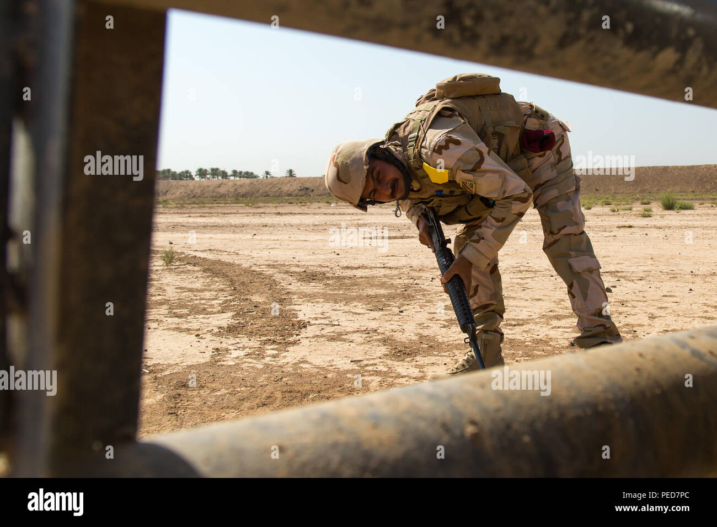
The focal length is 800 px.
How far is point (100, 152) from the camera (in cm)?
133.6
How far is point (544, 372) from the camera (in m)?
1.474
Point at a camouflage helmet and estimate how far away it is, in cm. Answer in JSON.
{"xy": [349, 171], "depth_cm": 332.7}
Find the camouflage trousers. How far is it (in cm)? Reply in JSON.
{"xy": [555, 247], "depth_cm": 328.7}
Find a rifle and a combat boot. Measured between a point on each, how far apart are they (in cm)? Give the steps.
Rifle: at (454, 283), depth ≈ 327.0 cm
Combat boot: at (470, 358), depth ≈ 350.7 cm
Offset across the image ≈ 34.6 cm
Depth offset = 350.7 − 327.0 = 23.7 cm
Distance = √(offset across the image² + depth offset²) = √(34.6² + 23.7²) = 41.9 cm
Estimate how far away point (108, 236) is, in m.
1.347
